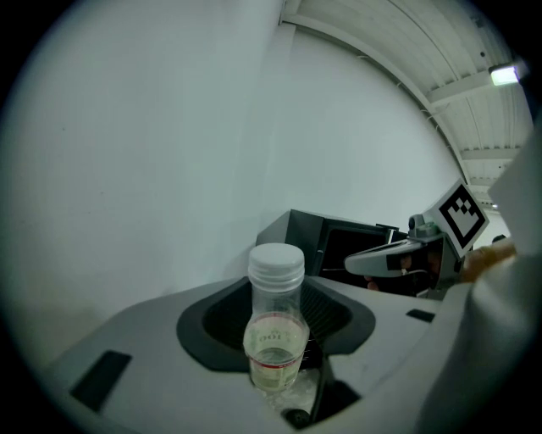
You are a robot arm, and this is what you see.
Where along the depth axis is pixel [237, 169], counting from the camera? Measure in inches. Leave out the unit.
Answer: 23
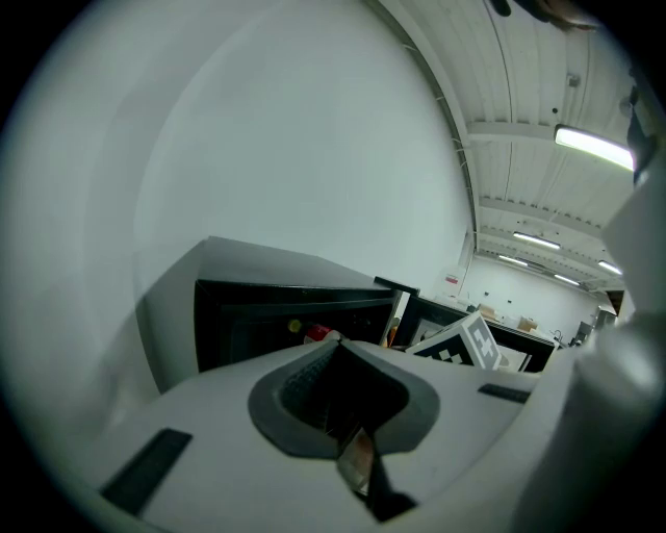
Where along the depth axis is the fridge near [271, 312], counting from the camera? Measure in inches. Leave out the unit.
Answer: 6
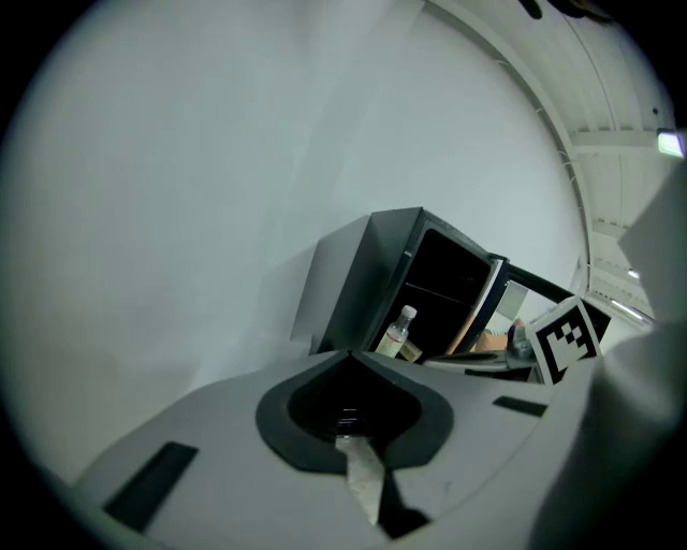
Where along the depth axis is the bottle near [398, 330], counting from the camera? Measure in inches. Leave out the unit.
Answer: 18
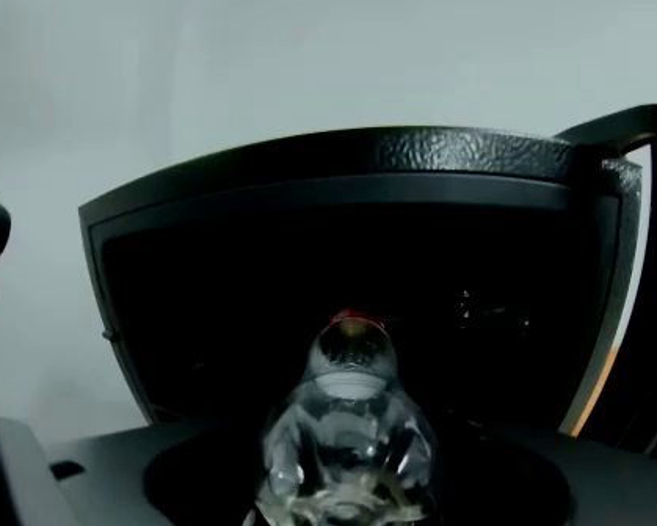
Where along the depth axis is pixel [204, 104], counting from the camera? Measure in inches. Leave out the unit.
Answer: 18
